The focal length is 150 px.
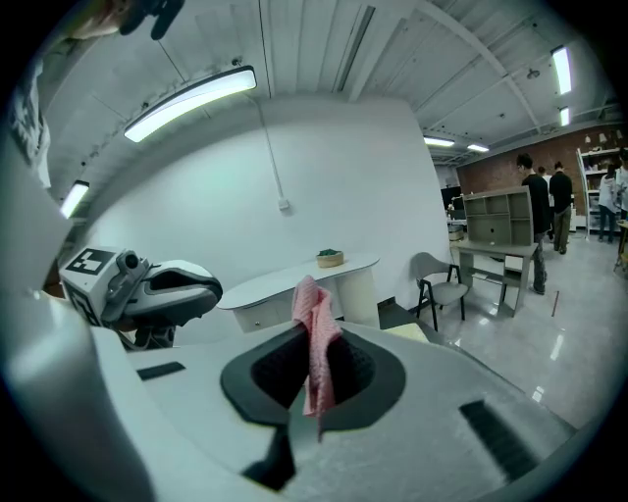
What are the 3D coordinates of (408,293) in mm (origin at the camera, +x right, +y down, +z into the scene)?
(1152, 583, 1591)

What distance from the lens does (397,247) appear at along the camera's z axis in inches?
59.87

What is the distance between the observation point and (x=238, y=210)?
129.5 centimetres

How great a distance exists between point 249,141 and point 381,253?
1.81m

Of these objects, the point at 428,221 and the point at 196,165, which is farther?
the point at 428,221

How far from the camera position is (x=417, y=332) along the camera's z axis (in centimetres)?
60.4

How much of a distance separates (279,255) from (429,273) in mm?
1661

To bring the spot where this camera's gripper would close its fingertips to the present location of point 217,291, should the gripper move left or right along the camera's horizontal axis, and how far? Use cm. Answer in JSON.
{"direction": "left", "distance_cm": 9.8}

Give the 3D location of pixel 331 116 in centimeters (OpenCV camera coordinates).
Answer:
(18.1, -144.6, 132.0)

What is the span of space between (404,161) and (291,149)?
1.31 m

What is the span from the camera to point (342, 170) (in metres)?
1.38

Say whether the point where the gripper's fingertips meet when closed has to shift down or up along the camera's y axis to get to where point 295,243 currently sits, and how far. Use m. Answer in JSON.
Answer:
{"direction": "up", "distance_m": 0.078}

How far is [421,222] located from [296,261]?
1.53m

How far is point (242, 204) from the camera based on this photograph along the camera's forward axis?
51.01 inches

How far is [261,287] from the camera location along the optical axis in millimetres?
994

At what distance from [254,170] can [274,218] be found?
20.54 inches

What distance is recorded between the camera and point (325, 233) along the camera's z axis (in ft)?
4.63

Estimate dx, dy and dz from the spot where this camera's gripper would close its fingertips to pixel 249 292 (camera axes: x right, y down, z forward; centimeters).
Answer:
(-44.0, 26.7, 83.5)

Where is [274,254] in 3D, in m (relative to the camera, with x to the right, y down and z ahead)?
(-0.384, 0.077, 1.367)

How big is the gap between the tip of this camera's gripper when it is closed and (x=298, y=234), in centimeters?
129.4

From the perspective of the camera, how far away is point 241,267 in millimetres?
1337

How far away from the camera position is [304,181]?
1.35m

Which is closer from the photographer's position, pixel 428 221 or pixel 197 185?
pixel 197 185

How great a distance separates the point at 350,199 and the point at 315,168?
46.8cm

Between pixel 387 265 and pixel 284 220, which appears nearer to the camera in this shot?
pixel 284 220
